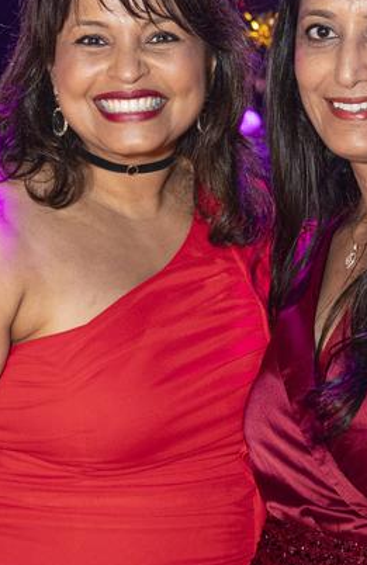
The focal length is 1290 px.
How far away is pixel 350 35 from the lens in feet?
5.40

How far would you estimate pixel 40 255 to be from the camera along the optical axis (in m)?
1.71

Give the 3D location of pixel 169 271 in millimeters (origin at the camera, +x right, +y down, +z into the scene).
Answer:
(-20, -15, 1834)

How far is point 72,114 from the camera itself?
6.11ft

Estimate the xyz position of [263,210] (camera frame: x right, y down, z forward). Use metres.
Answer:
(0.13, -0.11, 2.03)

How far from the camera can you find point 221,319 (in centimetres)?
183

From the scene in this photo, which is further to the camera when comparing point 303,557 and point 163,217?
point 163,217

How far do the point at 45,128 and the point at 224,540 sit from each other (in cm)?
66

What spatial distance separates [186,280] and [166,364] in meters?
0.15

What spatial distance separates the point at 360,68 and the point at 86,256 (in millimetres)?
451

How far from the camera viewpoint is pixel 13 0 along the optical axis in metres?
13.1

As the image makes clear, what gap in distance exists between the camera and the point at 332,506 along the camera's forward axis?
1.55 metres

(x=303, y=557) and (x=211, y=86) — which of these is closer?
(x=303, y=557)

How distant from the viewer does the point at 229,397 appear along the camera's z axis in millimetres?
1771

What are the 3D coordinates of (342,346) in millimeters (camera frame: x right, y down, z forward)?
(196, 79, 1589)

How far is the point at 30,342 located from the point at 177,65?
47 cm

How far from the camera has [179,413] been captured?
5.65 ft

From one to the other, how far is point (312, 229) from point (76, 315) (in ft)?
1.33

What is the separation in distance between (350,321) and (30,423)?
1.43ft

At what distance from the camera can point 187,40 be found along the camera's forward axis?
6.18ft
